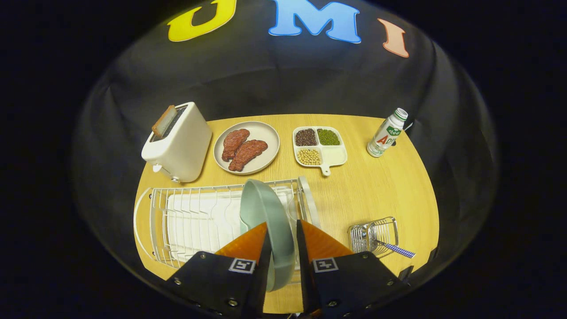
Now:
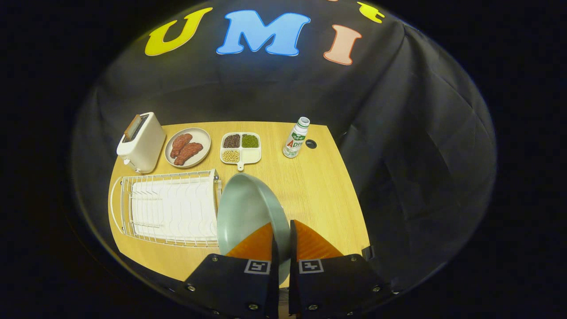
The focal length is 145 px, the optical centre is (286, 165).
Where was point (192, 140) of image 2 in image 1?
[250, 137]
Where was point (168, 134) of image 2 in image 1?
[215, 130]
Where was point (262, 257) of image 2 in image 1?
on the gripper
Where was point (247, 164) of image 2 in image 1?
[332, 166]
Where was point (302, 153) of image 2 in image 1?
[387, 151]
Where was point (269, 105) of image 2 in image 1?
[335, 96]
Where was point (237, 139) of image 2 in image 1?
[312, 135]
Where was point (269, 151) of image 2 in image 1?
[353, 150]
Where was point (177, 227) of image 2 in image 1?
hidden
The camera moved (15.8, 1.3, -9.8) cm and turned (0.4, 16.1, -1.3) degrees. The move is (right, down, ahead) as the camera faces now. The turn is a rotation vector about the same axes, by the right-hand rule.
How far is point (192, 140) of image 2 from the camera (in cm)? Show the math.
Match in image 1: (250, 137)
Lens distortion: too large to triangulate
Depth by eye ≈ 51.4 cm
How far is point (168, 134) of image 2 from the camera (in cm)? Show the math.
Match in image 1: (215, 130)
Lens distortion: too large to triangulate
Depth by eye ≈ 50.2 cm
